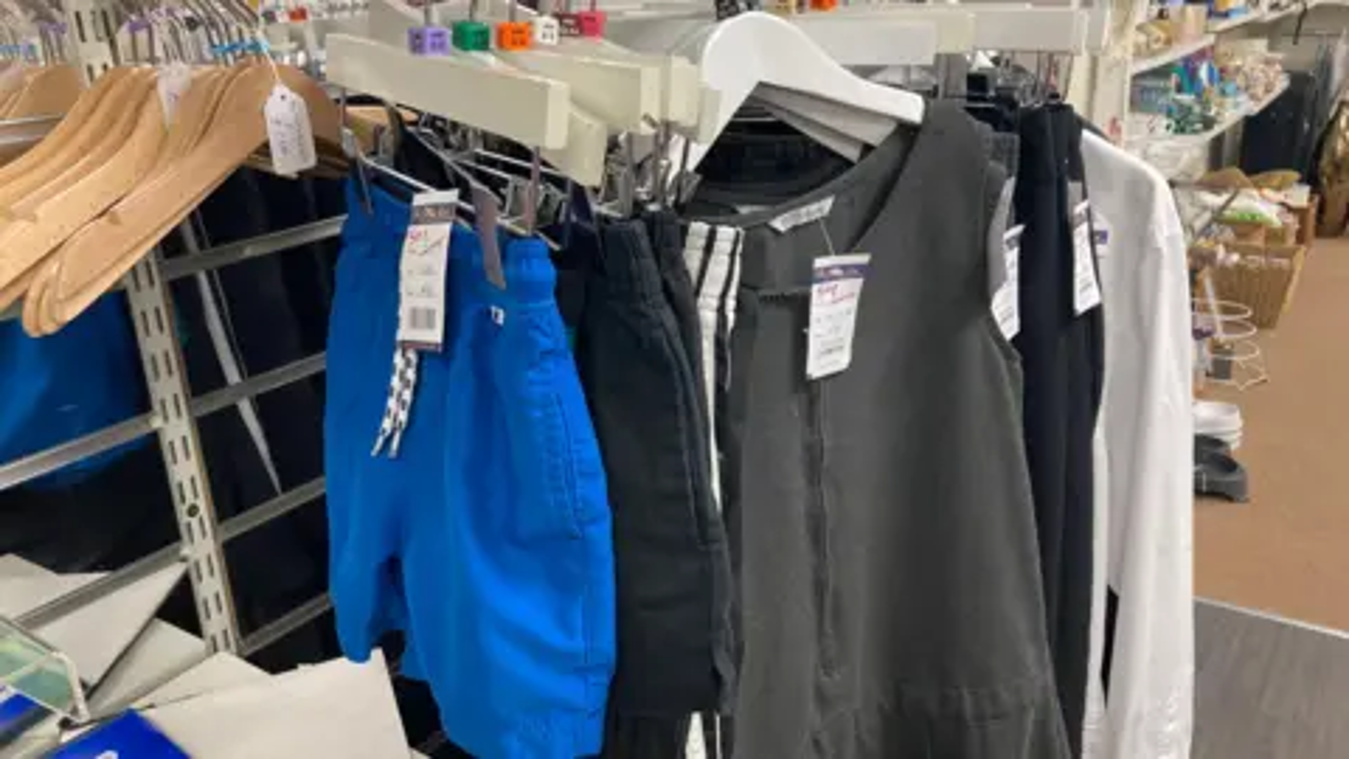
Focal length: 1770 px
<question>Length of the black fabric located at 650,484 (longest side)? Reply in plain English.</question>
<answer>Approximately 0.34 meters.</answer>
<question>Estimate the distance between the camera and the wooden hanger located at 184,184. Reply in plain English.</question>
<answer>Maybe 1.37 meters.</answer>
